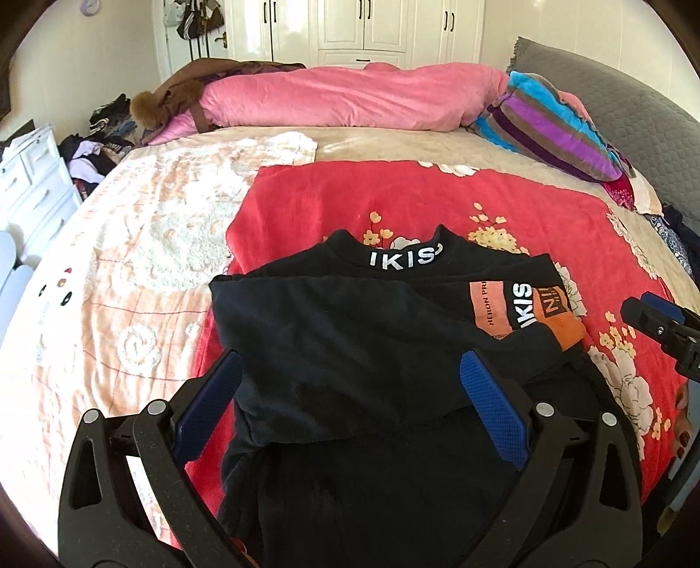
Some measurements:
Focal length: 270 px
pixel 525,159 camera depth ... 62.4 centimeters
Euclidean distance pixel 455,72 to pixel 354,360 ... 85.4 centimeters
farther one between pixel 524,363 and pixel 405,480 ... Pixel 524,363
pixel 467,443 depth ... 16.7 centimeters
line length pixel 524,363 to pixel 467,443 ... 8.9 centimeters
